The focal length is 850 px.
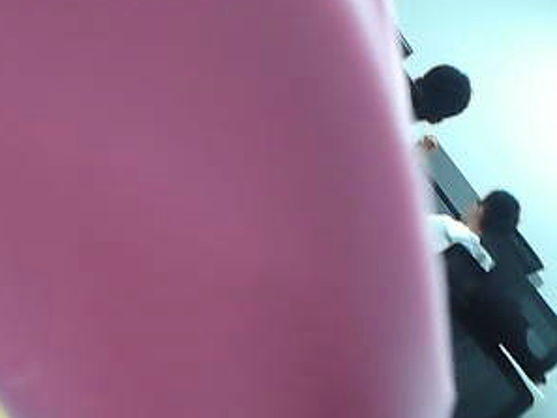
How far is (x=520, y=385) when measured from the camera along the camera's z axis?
1.91m

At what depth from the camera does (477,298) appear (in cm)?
197.3

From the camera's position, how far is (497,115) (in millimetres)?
3523

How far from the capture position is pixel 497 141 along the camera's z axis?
3.52 meters

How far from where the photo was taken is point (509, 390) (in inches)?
74.94
